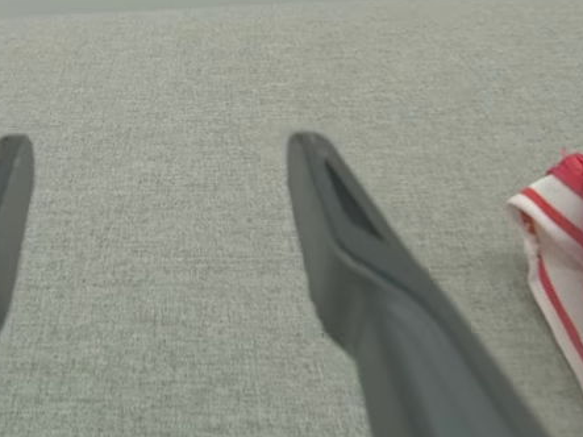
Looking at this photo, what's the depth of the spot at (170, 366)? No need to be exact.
223 mm

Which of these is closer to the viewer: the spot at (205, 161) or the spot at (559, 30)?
the spot at (205, 161)

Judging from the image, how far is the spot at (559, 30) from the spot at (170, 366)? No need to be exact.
309 mm

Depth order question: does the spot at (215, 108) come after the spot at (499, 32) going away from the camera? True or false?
false

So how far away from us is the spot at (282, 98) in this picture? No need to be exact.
333 mm

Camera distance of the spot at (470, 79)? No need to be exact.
352 mm

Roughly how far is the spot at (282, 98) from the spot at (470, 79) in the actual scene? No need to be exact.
97 mm

